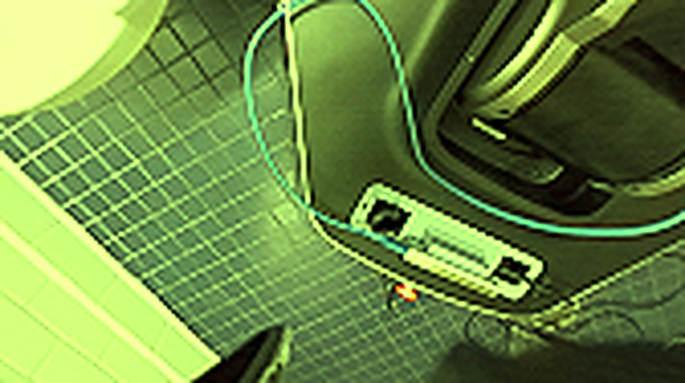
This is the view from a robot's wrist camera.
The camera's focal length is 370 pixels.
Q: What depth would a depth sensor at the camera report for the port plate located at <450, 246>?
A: ~14.3 inches.
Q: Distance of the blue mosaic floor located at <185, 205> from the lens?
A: ~28.1 inches.
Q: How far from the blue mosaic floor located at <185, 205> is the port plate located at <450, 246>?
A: ~21.3 inches.
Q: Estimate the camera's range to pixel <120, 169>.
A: ~26.7 inches.
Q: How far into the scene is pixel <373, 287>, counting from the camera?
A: ~32.2 inches.
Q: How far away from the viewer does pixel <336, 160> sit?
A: ~13.6 inches.
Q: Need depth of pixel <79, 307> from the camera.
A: ~25.6 inches.
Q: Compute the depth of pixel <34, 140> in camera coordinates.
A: ~25.4 inches.
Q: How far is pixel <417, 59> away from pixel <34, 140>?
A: ~27.3 inches.
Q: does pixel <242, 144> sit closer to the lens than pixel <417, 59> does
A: No.
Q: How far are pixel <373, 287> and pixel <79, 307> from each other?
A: ~22.4 inches.
